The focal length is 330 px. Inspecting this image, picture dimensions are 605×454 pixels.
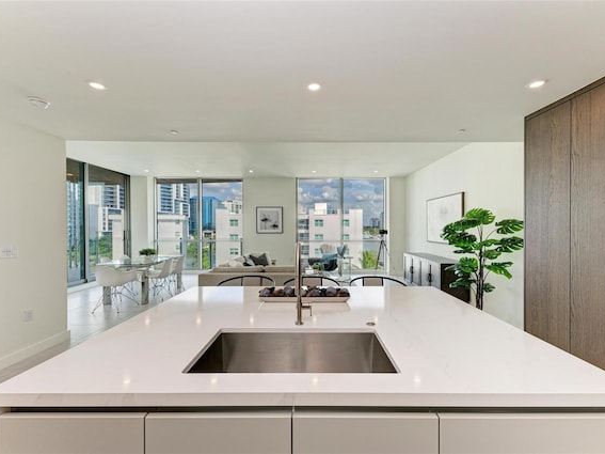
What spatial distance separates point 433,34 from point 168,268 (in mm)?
6007

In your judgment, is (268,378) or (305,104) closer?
(268,378)

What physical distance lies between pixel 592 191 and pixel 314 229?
23.6 ft

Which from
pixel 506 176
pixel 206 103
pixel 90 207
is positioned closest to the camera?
pixel 206 103

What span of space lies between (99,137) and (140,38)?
101 inches

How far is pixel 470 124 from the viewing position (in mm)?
3312

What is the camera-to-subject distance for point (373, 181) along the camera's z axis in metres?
9.40

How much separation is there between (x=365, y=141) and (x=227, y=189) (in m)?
6.16

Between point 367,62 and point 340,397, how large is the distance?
1.87 metres

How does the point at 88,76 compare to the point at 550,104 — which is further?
the point at 550,104

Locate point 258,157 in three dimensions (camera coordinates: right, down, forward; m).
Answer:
(-0.85, -1.35, 6.50)

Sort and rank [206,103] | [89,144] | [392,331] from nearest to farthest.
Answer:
1. [392,331]
2. [206,103]
3. [89,144]

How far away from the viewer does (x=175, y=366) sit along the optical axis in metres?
1.14

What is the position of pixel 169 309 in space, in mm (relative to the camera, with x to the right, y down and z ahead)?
(-777, 480, 1963)

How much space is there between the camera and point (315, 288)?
7.18 feet

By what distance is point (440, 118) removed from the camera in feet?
10.2

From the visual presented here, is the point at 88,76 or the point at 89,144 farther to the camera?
the point at 89,144

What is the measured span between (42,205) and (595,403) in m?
4.70

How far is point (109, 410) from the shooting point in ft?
3.26

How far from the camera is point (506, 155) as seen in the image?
434cm

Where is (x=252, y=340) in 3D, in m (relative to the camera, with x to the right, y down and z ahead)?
(-0.24, 0.54, 1.61)

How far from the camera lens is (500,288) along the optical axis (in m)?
4.51

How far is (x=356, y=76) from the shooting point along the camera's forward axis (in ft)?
7.32
